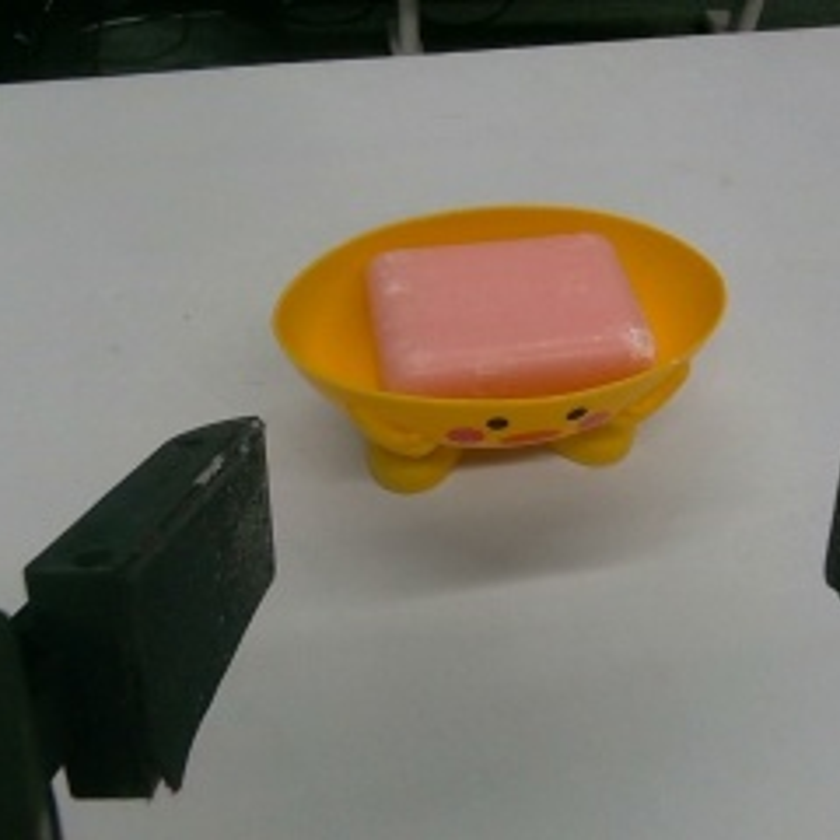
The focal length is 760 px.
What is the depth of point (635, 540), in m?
0.234
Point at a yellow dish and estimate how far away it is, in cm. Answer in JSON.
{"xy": [421, 428], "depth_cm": 20.0}
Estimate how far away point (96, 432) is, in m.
0.247
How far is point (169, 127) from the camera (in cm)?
34.3
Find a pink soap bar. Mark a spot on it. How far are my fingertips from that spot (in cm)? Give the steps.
Where the fingertips would meet: at (541, 470), depth ≈ 11.4 cm
Pink soap bar: at (509, 320), depth ≈ 20.9 cm
Ahead = object depth − fingertip depth = 20.9 − 11.4 = 9.5 cm
Right of the fingertips ≈ -0.1 cm
Down from the fingertips ≈ -3.5 cm
Straight-line distance = √(ahead² + right² + down²) = √(9.5² + (-0.1)² + (-3.5)²) = 10.1 cm
